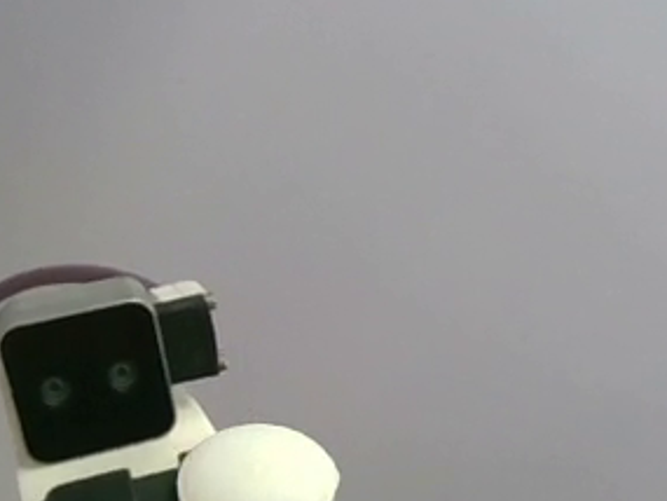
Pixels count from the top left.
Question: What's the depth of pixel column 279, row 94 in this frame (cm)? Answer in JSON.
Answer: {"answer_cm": 76.3}

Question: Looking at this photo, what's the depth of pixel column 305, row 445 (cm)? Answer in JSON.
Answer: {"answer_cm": 11.7}

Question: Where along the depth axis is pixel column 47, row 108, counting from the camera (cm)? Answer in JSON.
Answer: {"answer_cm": 77.0}

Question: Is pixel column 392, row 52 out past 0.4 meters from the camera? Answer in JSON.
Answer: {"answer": true}

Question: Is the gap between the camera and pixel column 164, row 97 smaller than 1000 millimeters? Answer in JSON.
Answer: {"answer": true}

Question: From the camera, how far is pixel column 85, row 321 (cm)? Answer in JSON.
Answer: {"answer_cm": 26.5}

